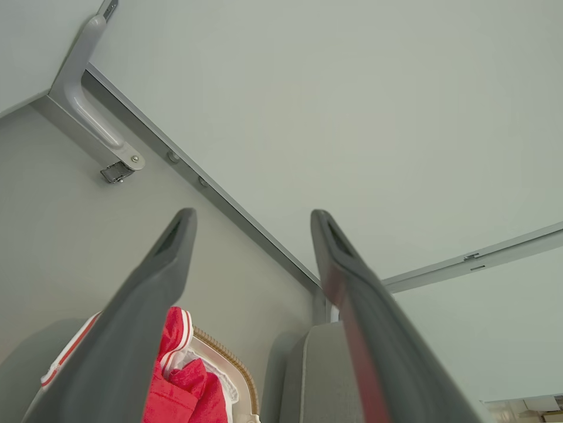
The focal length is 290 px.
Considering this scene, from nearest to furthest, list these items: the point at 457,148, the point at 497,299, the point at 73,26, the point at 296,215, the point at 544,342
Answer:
the point at 73,26
the point at 457,148
the point at 296,215
the point at 497,299
the point at 544,342

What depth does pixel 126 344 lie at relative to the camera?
59 millimetres

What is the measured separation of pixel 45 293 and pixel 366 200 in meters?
0.663

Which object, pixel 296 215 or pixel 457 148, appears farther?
pixel 296 215

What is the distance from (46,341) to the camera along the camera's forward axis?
37.6 cm

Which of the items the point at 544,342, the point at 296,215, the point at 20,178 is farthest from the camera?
the point at 544,342

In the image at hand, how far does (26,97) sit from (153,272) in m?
0.522

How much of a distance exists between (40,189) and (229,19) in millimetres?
443

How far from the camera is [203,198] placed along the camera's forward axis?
773 millimetres

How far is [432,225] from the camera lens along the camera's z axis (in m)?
0.744

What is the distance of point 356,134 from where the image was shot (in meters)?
0.601

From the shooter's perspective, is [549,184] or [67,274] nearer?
[67,274]

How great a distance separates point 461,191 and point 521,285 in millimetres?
404

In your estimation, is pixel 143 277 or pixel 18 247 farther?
pixel 18 247

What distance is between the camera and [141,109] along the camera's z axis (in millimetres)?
598

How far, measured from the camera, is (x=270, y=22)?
0.475m

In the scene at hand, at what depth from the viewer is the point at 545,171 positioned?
0.621 m

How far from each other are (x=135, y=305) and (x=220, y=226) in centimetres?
72.9

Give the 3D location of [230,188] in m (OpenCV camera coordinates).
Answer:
(-0.128, -0.059, 0.722)

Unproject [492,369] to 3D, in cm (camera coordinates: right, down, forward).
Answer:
(81.4, 61.0, 118.3)

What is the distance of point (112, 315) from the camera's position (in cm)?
6.2

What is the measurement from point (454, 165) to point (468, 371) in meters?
0.999

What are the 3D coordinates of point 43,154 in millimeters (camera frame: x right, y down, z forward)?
(-436, -104, 469)
